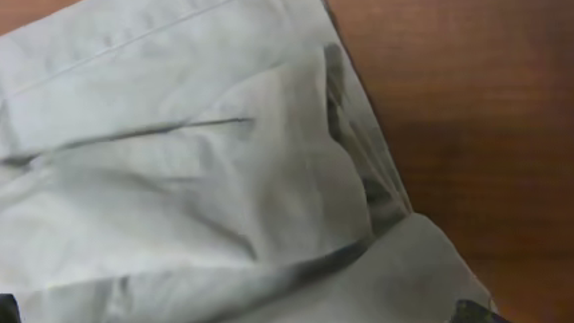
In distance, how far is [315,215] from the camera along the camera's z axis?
0.205 metres

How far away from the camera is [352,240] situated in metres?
0.199

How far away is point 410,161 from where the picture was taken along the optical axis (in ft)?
0.683

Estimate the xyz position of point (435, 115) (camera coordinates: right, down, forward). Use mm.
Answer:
(68, -21, 212)

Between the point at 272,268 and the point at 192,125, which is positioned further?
the point at 192,125

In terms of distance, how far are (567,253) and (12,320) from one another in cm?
20.1

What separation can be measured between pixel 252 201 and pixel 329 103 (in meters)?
0.062

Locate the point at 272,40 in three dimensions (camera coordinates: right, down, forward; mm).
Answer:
(-9, -65, 236)

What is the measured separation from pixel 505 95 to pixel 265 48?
4.61 inches

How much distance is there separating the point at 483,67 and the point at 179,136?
0.152 meters

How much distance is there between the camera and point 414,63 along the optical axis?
221mm

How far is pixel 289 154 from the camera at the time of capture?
21.7 centimetres

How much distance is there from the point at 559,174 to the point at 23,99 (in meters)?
0.288

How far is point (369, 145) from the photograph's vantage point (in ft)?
0.697

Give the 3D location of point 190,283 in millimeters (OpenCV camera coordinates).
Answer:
(-47, 59, 206)

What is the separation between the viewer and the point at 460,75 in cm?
21.6

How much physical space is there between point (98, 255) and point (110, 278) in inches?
0.56

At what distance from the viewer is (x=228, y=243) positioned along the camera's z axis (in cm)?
20.7

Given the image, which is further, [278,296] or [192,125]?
[192,125]

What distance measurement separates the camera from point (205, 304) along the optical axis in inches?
7.99

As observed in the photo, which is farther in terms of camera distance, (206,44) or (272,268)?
(206,44)
